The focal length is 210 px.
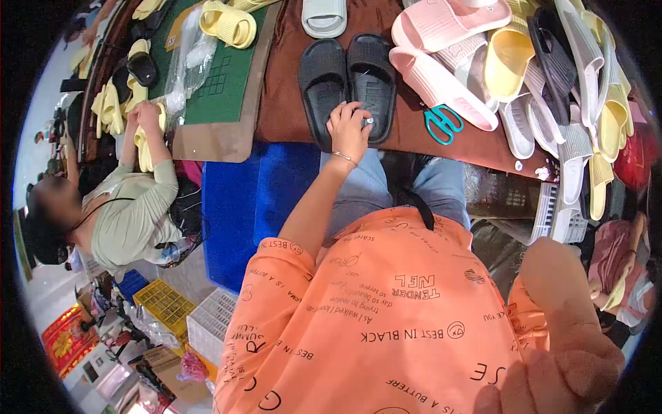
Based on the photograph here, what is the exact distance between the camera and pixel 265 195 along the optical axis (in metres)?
1.11

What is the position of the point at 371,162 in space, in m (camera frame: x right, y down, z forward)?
(0.072, -0.110, 0.485)

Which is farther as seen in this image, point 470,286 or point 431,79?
point 431,79

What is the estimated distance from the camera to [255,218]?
1092 millimetres

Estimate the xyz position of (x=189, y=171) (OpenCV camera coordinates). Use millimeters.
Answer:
(-563, -143, 642)

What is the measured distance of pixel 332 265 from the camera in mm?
289

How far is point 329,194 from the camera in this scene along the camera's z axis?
352mm

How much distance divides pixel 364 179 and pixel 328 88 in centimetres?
21.6

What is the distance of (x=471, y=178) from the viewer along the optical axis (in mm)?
824

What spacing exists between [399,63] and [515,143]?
327mm

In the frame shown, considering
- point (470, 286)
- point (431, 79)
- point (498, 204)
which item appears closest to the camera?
point (470, 286)

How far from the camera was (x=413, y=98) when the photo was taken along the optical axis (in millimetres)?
389

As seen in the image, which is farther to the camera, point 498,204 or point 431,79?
point 498,204

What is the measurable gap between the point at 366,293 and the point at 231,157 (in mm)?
462

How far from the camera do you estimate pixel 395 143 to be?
43.7 cm

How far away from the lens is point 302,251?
0.31m

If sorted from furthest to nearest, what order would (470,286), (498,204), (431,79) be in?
(498,204)
(431,79)
(470,286)

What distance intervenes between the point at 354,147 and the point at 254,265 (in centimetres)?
26.2

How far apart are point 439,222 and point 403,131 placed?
21.6 cm

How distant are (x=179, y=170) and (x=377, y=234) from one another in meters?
0.77

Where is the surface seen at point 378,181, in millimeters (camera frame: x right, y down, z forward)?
(87, -64, 481)

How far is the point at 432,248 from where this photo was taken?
28.1 cm
